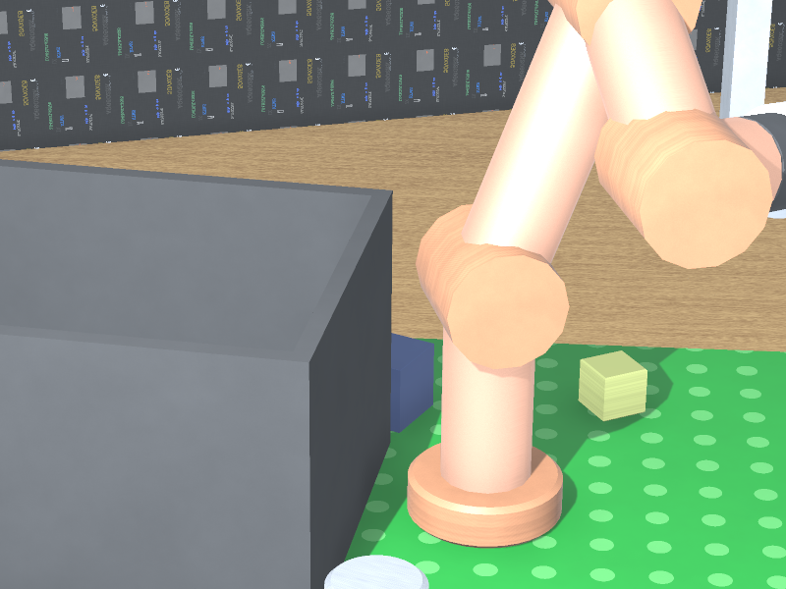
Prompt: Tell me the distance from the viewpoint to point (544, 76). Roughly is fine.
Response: 5 ft

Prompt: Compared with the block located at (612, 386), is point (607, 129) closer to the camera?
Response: Yes

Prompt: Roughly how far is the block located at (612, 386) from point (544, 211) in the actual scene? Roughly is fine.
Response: 1 ft

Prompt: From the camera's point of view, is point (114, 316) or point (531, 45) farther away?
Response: Point (531, 45)

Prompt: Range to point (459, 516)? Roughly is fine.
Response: 6 ft

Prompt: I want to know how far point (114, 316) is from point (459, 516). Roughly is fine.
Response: 1 ft

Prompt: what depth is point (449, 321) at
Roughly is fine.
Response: 6 ft

